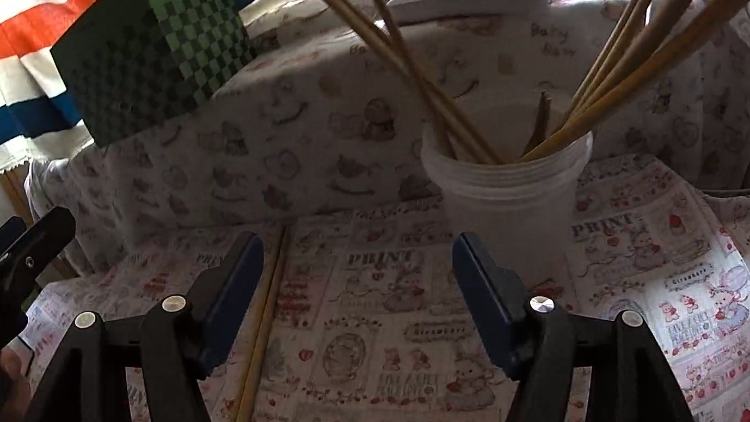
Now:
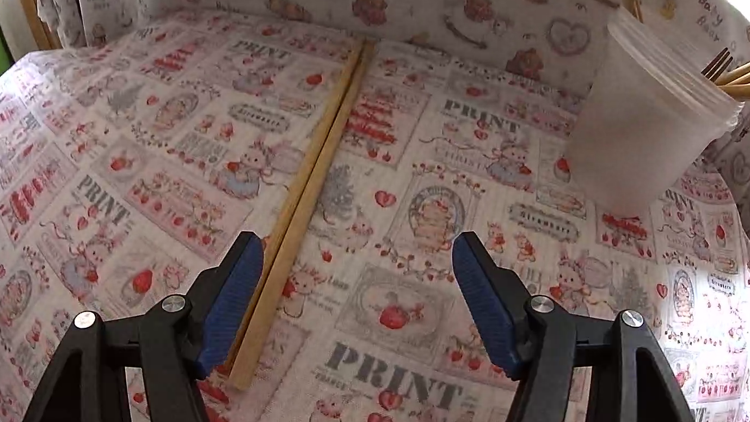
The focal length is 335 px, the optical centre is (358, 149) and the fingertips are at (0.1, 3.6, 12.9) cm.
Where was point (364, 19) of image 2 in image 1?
[279, 208]
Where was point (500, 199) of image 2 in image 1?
[395, 326]
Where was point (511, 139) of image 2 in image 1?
[406, 267]
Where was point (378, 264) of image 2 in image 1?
[305, 400]
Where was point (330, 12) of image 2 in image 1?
[253, 211]
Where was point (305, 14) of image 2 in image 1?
[238, 218]
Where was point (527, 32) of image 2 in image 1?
[397, 165]
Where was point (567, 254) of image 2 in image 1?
[464, 349]
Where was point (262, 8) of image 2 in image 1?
[208, 221]
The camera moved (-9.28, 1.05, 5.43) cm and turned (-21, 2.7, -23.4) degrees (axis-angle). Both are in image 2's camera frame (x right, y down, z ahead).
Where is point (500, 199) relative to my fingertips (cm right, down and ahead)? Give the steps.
Same point in image 1: (395, 326)
Lens distortion: too large to triangulate
Depth by eye: about 16.5 cm
Right of the camera: about 7.5 cm
Down from the camera: about 2.6 cm
Offset = (right, down, depth) - fingertips = (7.5, 2.6, 16.5) - (0.1, 3.6, 12.9) = (7.4, -1.0, 3.6) cm
Would the fingertips close on that exact spot? no
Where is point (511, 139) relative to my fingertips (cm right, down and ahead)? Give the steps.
Same point in image 1: (406, 267)
Lens distortion: too large to triangulate
Depth by eye: about 19.6 cm
Right of the camera: about 9.7 cm
Down from the camera: about -0.6 cm
Offset = (right, down, depth) - fingertips = (9.7, -0.6, 19.6) - (0.1, 3.6, 12.9) = (9.6, -4.2, 6.7) cm
Would the fingertips close on that exact spot? no
